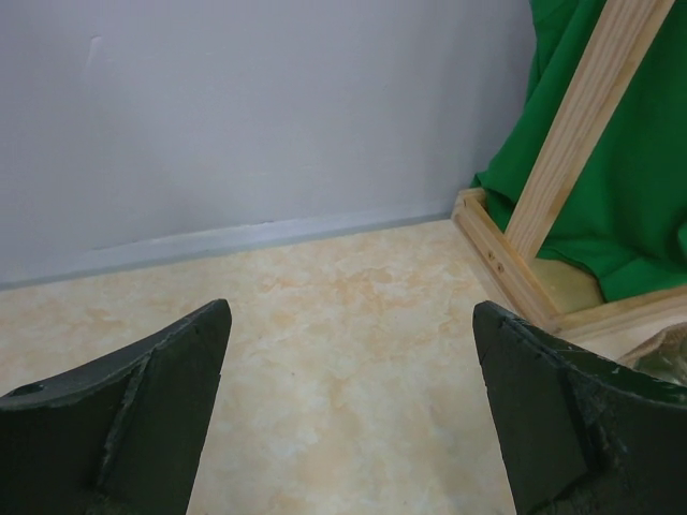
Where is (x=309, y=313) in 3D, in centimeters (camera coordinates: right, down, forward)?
(-4.6, 6.5, 49.2)

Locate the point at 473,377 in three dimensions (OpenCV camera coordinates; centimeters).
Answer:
(13.5, 12.8, 45.1)

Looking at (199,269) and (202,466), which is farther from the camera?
(199,269)

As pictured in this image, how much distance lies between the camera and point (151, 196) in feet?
1.652

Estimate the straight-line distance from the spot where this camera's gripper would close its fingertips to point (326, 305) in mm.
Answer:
356

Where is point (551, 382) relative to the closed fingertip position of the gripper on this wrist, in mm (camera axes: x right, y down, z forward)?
(44, 8, -57)

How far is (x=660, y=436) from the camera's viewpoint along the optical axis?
60 millimetres

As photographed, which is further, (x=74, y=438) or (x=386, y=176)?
(x=386, y=176)

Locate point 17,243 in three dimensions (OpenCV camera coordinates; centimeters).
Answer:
(-39.3, -1.8, 49.1)

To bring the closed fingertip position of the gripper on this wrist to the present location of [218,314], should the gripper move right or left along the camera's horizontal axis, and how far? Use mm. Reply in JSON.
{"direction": "left", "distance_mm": 44}

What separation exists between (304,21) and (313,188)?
8.07 inches

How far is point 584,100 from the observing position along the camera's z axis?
0.376m

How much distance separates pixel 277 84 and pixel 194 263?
24.2cm

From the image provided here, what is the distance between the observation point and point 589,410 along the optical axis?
3.05 inches

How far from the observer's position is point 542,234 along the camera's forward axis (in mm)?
475

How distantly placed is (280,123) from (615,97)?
334mm

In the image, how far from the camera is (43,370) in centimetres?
42.2

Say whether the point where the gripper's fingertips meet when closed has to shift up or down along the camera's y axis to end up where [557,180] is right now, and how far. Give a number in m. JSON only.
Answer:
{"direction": "up", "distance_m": 0.098}

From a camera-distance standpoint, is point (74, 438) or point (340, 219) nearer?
point (74, 438)

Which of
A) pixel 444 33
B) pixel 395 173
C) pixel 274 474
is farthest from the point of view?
pixel 395 173

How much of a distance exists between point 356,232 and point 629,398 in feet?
1.745

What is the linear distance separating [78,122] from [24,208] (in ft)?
0.430

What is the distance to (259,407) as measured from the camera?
16.24 inches

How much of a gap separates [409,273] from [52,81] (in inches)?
17.02

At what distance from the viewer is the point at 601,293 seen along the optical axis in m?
0.531

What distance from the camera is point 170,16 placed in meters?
0.379

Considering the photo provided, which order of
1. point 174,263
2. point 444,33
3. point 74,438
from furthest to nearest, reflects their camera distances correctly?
1. point 174,263
2. point 444,33
3. point 74,438
